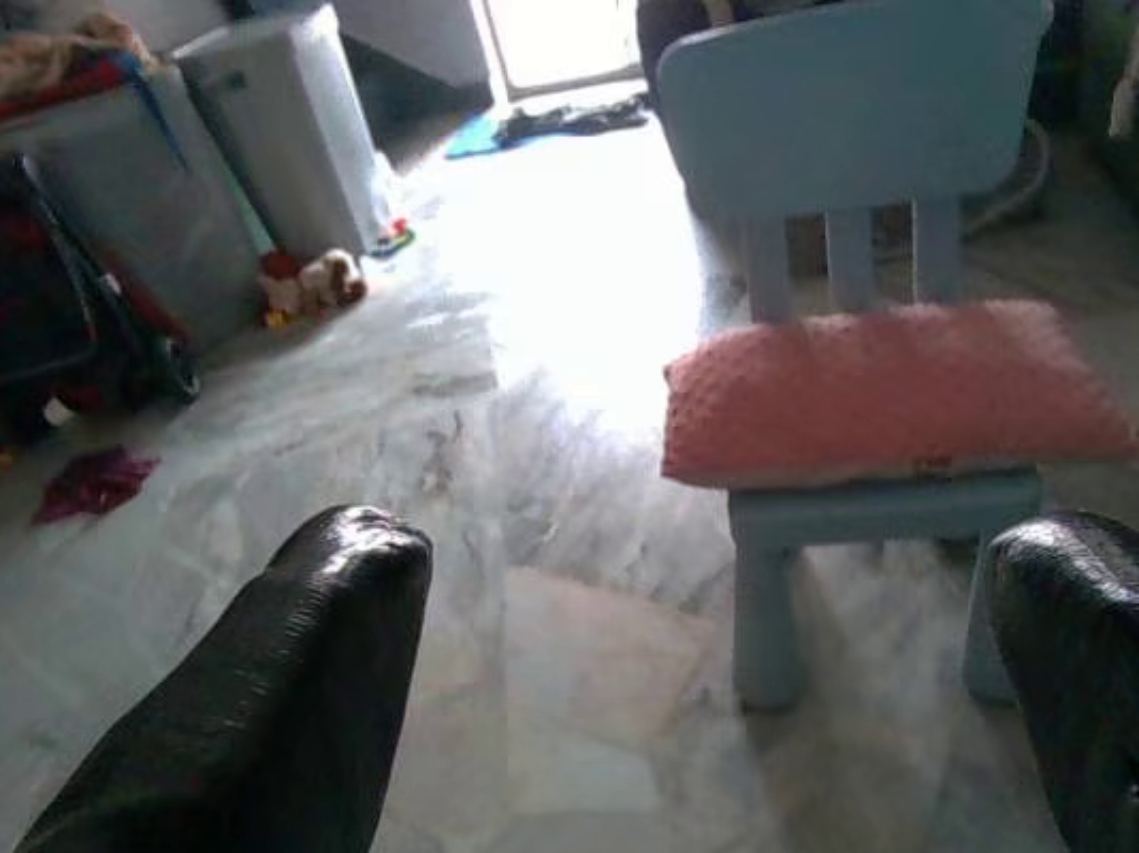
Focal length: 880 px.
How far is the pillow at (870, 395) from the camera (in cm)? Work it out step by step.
Actual size ≈ 39.2 cm
Opposite edges: (669, 414), (1094, 374)
Apparent size = √((1094 - 669)² + (414 - 374)²) = 427 px
Distance = focal length × actual size / apparent size = 880 × 39.2 / 427 = 80.8 cm
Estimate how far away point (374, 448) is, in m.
1.545
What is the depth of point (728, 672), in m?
1.034
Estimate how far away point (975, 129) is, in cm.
84.3
